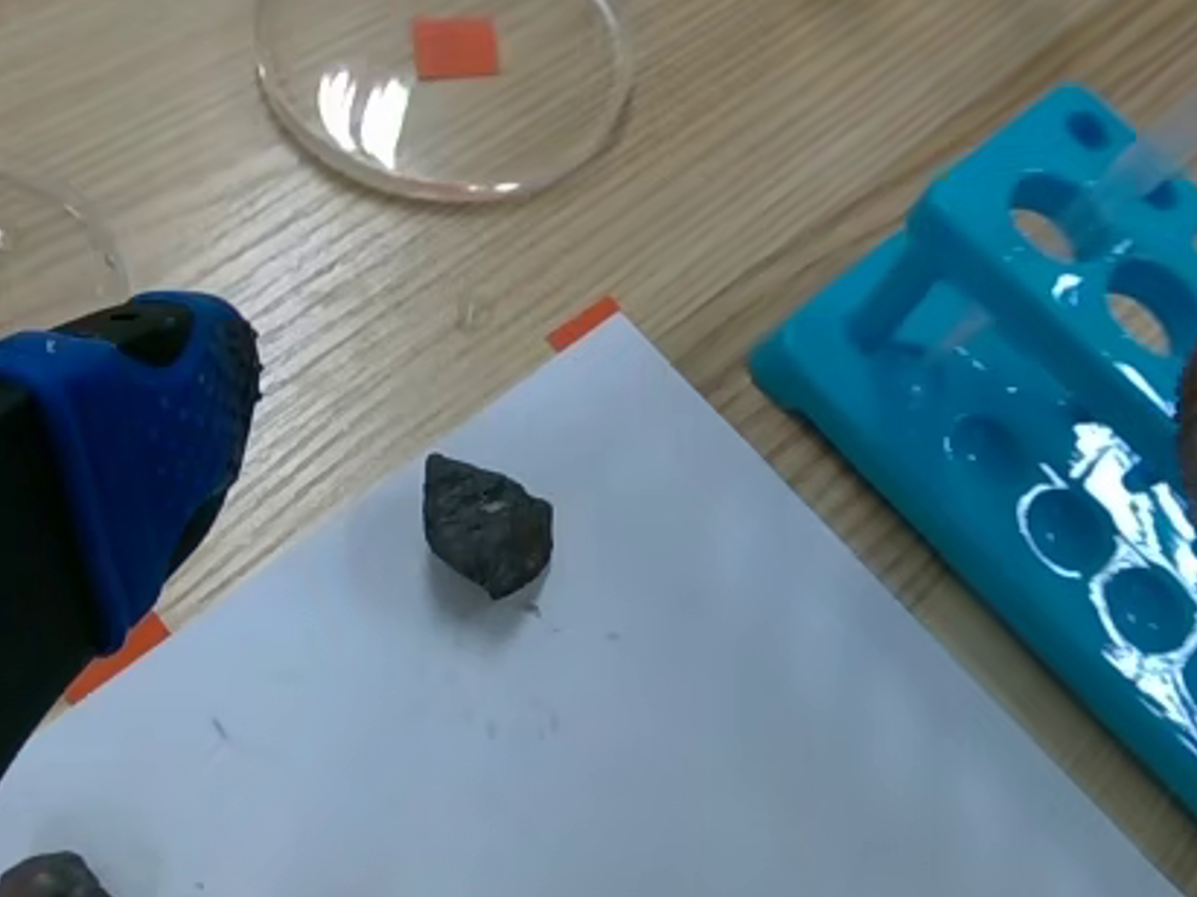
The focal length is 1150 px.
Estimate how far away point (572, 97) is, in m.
0.284
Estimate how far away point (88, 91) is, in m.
0.260
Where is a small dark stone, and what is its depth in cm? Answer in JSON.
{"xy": [484, 528], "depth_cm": 20.9}
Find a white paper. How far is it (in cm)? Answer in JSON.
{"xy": [607, 790], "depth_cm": 20.7}
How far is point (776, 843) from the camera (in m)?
0.208
